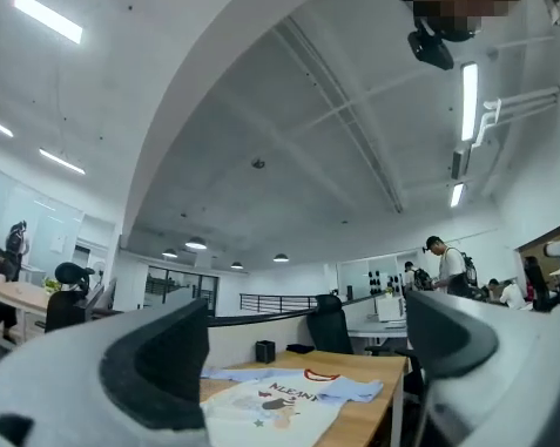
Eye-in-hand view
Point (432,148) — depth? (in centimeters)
238.0
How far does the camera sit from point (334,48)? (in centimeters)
131.0
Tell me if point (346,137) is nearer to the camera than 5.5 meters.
yes
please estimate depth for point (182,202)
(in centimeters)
470.2
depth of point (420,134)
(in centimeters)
218.1
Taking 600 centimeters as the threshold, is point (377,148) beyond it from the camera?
no
